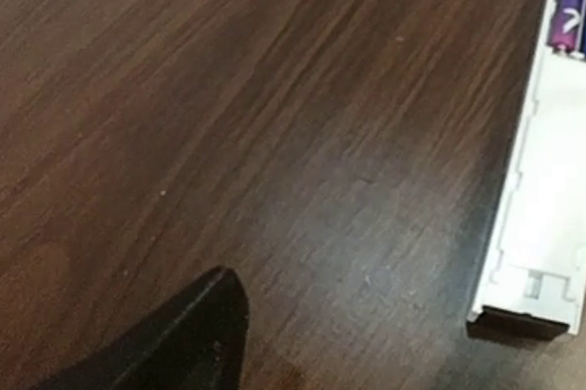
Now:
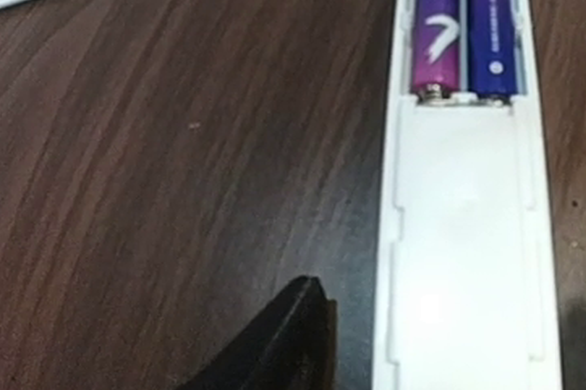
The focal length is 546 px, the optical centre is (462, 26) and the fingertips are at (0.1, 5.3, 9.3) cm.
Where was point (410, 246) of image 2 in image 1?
[538, 120]
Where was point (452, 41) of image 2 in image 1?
[576, 24]
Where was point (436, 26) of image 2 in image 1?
[568, 14]
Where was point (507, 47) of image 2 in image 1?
out of view
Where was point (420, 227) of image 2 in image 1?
[544, 112]
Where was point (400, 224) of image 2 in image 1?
[534, 108]
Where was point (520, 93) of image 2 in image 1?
out of view
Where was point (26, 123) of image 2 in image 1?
[268, 11]
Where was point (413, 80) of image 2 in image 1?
[551, 39]
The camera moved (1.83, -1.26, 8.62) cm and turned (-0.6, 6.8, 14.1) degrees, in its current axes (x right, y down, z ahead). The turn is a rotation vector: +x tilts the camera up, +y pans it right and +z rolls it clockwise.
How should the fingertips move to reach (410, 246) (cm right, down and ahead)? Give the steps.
Match in image 1: (538, 120)
Lens distortion: large, but it mostly cancels out here
Corrected for the turn = (538, 120) rotated by (0.6, -6.8, -14.1) degrees = (493, 100)
Disparity in y = 100 - 246 = -146 px
Pixels from centre = 100 - 26 = 74 px
Depth = (focal length * move down - pixels from centre * move ahead) / disparity = (546 * (-1.26) - 74 * 8.62) / (-146) = (-687.96 - 637.88) / (-146) = -1325.84 / (-146) = 9.1 cm
Right of the camera ≈ -0.9 cm
Down from the camera ≈ 3.9 cm
Offset = (right, down, depth) - fingertips = (-0.9, 3.9, 9.1) - (0.1, 5.3, 9.3) = (-1.0, -1.4, -0.2) cm
Between the fingers? maybe
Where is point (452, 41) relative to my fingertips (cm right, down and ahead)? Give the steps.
Match in image 1: (576, 24)
Lens distortion: small
Corrected for the turn = (576, 24) rotated by (0.6, -6.8, -14.1) degrees = (506, -1)
Disparity in x = 506 - 452 = 54 px
Pixels from centre = 506 - 462 = 44 px
Depth = (focal length * move right - pixels from centre * move ahead) / disparity = (546 * 1.83 - 44 * 8.62) / 54 = (999.18 - 379.28) / 54 = 619.9 / 54 = 11.5 cm
Right of the camera = (x - centre x) * depth / focal length = (452 - 462) * 11.5 / 546 = -0.2 cm
Down from the camera = (y - centre y) * depth / focal length = (41 - 26) * 11.5 / 546 = 0.3 cm
Offset = (right, down, depth) - fingertips = (-0.2, 0.3, 11.5) - (0.1, 5.3, 9.3) = (-0.3, -5.0, 2.2) cm
Between the fingers? no
